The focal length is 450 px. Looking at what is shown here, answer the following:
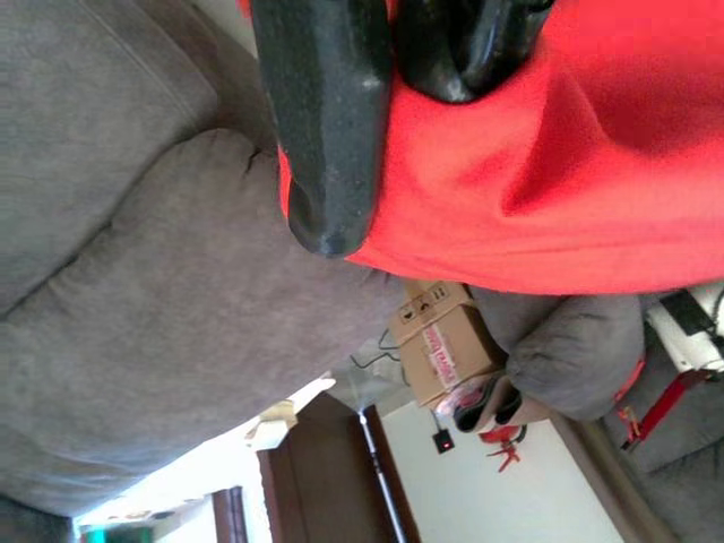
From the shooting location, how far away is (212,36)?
0.453 m

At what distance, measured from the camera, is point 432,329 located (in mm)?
1191

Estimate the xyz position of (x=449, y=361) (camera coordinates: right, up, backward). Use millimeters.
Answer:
(213, -230, -1136)

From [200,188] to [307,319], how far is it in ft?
0.480

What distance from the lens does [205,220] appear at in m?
0.357

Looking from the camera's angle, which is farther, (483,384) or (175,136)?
(483,384)

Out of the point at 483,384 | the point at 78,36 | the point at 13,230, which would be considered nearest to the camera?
the point at 78,36

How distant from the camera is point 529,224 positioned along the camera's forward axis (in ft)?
0.215

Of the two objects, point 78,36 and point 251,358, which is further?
point 251,358

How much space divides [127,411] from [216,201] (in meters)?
0.257

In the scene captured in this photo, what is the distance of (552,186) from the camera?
6.3 cm

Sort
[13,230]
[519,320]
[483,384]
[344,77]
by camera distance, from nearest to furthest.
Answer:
[344,77], [13,230], [519,320], [483,384]

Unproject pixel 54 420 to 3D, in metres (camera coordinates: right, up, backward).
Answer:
(-0.332, -0.158, -0.470)

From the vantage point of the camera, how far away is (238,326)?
15.65 inches

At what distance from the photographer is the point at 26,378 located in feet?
1.492

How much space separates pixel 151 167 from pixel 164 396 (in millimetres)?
224

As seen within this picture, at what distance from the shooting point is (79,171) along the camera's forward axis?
0.365m

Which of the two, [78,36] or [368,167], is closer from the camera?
[368,167]

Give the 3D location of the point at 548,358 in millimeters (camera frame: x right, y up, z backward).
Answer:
(339, -162, -827)

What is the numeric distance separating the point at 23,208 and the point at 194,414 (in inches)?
9.98

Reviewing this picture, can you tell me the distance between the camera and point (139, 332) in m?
0.400

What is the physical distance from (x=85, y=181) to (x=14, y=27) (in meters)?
0.118
